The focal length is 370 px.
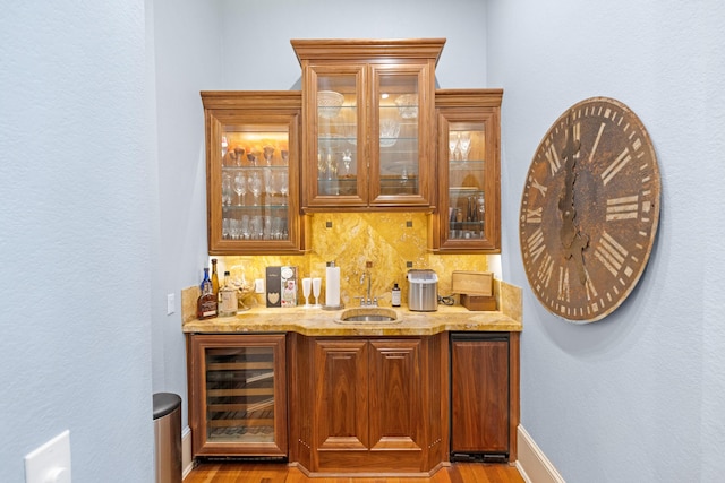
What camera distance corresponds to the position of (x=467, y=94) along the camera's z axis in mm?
2701

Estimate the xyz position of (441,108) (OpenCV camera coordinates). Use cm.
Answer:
(57, -97, 272)

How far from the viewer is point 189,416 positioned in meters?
2.49

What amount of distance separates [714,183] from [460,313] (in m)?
1.80

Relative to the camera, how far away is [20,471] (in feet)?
1.73

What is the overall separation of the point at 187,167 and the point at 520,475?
296 cm

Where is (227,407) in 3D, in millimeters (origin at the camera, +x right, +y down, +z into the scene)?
(-933, 1147, 2568)

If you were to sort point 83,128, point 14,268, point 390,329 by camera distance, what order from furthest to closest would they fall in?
point 390,329, point 83,128, point 14,268

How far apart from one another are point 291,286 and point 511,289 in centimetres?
163

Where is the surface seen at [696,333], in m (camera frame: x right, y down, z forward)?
(1.00, 0.28, 1.12)

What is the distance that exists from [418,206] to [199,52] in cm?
193

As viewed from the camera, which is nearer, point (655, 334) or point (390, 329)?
point (655, 334)

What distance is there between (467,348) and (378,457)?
2.95 ft

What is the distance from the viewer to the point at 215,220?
2766mm

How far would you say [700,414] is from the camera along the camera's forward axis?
1104mm

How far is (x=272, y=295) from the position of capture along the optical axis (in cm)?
295

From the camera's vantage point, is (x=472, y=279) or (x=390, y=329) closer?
(x=390, y=329)

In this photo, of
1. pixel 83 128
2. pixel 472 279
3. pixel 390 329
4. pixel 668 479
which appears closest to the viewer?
pixel 83 128

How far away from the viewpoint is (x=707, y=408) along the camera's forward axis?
41.0 inches

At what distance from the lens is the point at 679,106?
118 centimetres

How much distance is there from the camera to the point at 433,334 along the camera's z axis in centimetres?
239

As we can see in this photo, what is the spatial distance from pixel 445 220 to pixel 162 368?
2.09m

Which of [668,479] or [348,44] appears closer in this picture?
[668,479]
